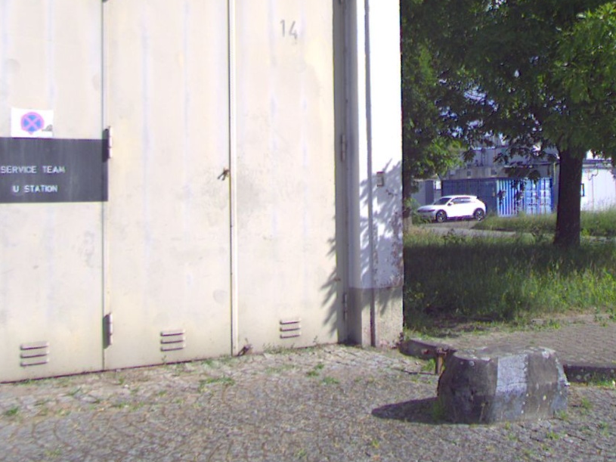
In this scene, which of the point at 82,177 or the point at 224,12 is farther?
the point at 224,12

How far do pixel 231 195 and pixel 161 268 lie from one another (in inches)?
33.1

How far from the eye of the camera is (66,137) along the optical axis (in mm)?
5879

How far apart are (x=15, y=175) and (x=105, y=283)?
1.06 meters

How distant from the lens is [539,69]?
8217mm

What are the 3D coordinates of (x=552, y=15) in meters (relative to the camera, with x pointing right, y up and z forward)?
(3.02, 2.55, 9.00)

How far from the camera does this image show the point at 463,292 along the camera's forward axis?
8.68m

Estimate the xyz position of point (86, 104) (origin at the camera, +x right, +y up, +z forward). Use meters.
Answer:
(-1.75, 0.97, 5.95)

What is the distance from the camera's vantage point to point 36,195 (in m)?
5.80

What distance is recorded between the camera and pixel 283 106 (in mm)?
6674

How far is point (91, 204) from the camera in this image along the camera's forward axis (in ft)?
19.7

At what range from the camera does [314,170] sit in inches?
271

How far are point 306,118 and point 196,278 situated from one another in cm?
170

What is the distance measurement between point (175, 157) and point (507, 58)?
4134 millimetres

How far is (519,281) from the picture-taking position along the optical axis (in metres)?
9.01

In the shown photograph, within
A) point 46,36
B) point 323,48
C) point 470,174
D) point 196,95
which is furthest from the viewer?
point 470,174

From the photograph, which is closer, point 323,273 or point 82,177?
point 82,177

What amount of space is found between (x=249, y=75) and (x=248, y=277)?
1.70m

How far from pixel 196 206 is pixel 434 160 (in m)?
20.2

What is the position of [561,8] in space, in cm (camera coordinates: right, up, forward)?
(312, 262, 895)

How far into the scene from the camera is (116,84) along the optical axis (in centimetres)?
603

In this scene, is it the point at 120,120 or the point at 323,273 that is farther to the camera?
the point at 323,273

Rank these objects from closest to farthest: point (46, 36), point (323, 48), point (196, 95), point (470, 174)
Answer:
point (46, 36)
point (196, 95)
point (323, 48)
point (470, 174)
